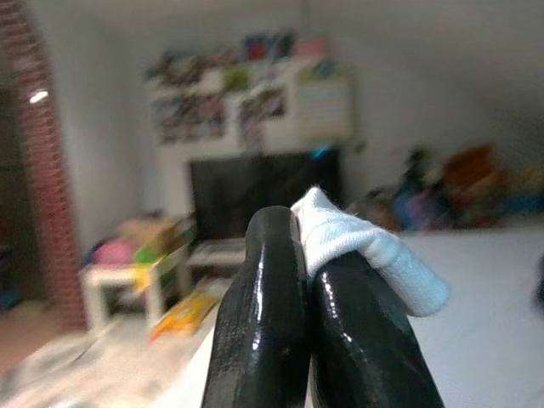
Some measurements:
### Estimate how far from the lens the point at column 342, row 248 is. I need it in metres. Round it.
roughly 0.07 meters

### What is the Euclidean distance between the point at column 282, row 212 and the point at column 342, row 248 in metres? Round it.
roughly 0.02 meters

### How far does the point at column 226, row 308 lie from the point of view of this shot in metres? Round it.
roughly 0.07 meters

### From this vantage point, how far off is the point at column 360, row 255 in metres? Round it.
roughly 0.07 meters

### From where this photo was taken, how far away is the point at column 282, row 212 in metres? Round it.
roughly 0.09 meters

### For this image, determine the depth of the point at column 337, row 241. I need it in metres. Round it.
roughly 0.07 meters

